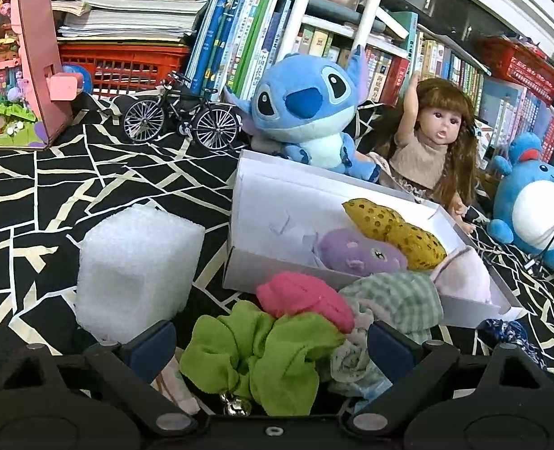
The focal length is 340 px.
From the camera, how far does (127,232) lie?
0.157m

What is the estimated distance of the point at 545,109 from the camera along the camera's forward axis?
1.959 feet

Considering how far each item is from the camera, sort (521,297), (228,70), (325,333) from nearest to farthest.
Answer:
1. (325,333)
2. (521,297)
3. (228,70)

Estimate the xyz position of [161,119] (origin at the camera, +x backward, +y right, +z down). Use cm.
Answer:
(-45.5, -16.8, -15.6)

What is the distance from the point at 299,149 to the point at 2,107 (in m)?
0.420

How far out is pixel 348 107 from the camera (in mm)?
434

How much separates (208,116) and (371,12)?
31.9 centimetres

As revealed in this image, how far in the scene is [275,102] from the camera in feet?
1.376

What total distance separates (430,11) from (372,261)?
31.62 inches

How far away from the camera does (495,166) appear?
1.836 feet

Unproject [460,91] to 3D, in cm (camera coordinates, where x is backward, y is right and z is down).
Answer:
(-44.7, 29.0, -21.6)

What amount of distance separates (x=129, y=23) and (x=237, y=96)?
21.5 cm

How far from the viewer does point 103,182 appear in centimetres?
31.2

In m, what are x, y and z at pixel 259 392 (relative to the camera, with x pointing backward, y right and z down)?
(-0.134, -0.007, 0.073)

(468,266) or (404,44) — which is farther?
(404,44)

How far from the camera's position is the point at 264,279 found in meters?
0.231

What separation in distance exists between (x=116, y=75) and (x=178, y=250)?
0.424 metres

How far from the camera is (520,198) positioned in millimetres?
501

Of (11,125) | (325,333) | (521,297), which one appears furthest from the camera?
(521,297)

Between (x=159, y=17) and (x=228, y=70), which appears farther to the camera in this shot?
(x=228, y=70)

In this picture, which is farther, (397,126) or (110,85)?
(397,126)

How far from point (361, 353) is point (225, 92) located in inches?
17.20

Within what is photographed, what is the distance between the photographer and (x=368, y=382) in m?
0.162
